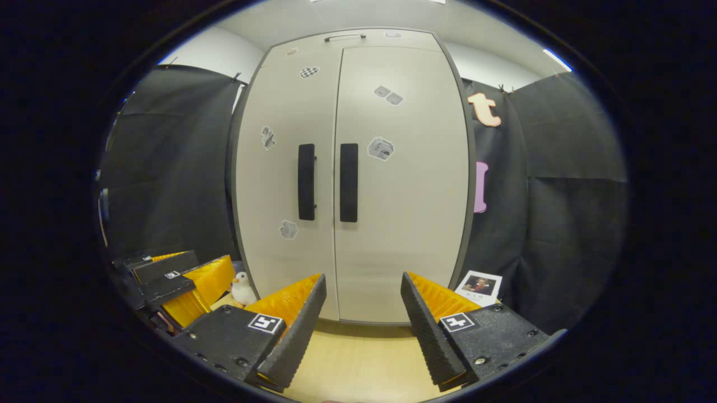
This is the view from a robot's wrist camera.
the photo card near [479, 286] or the point at [428, 269] nearer to camera The closer one is the point at [428, 269].
I want to know how far the photo card near [479, 286] is from the point at [315, 170]. Use cm. Round it. About 69 centimeters.
Estimate the distance from the camera to the point at [361, 287]. Use cm. Round it. Close to 33 centimeters.
depth of the point at [315, 170]
Use cm. Round it. The depth is 30 centimeters.
From the camera's point of view, is the point at [406, 256] or the point at [340, 148] farther away? The farther one is the point at [406, 256].
Distance between the point at [428, 269] and the point at [340, 148] please
Use cm. Round it. approx 29 centimeters
From where this photo was taken, how far away is the point at [425, 76] in cm? Round it. About 24 centimeters.
Say the depth of the point at [359, 280]. Use cm. Round it. About 33 centimeters from the camera.
